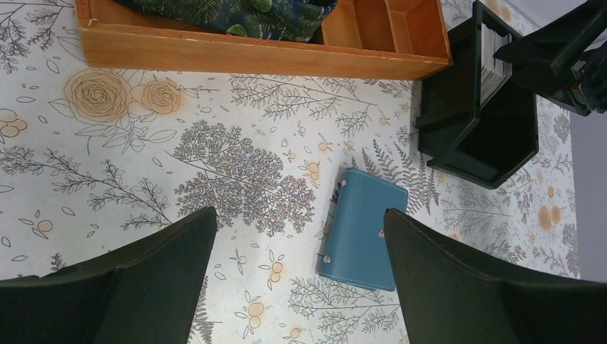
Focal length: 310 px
Q1. Estimate how far from the lens the blue card holder at pixel column 355, row 265 is.
[A] 160.6 cm
[B] 89.5 cm
[C] 27.8 cm
[D] 49.9 cm
A1. [C] 27.8 cm

Q2. sideways move needed to align with the blue card holder at pixel column 355, row 265?
[A] 4.8 cm right
[B] 4.8 cm left
A2. [A] 4.8 cm right

